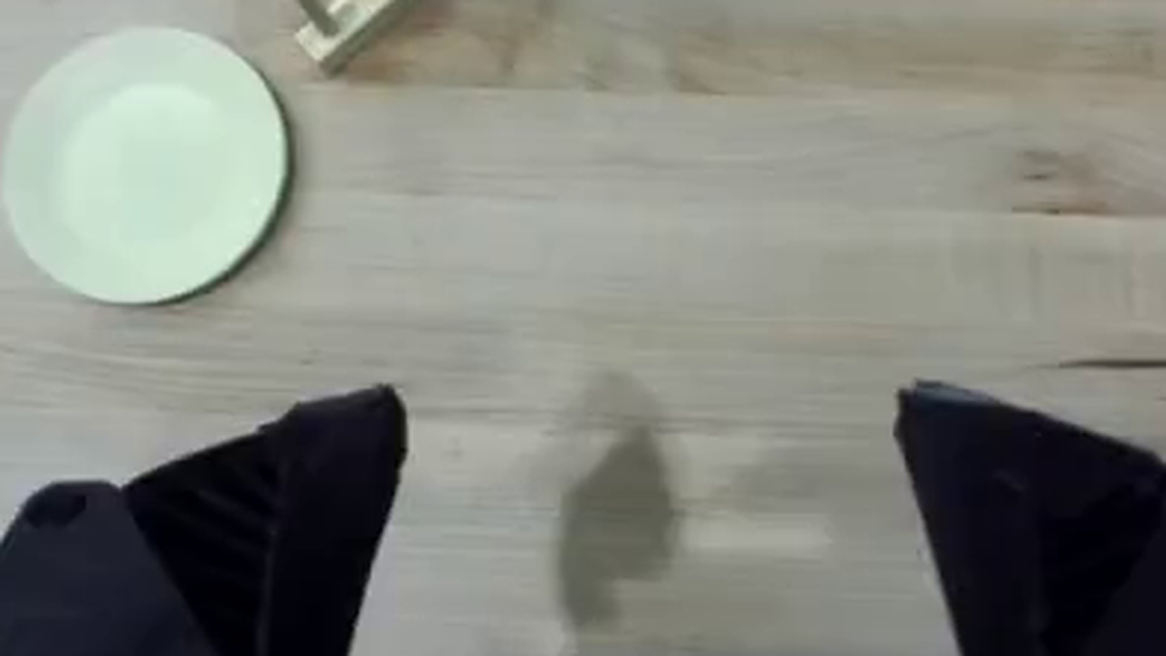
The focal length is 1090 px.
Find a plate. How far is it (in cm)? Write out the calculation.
Location: (146, 143)
Edges: (4, 166), (286, 166)
Size in the image = 286 - 4 = 282 px
Real size: about 11.7 cm
Distance from the camera = focal length * real size / size in the image = 1090 * 11.7 / 282 = 45.2 cm
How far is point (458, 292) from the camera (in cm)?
42.8
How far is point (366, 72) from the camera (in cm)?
44.5
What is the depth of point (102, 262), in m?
0.429
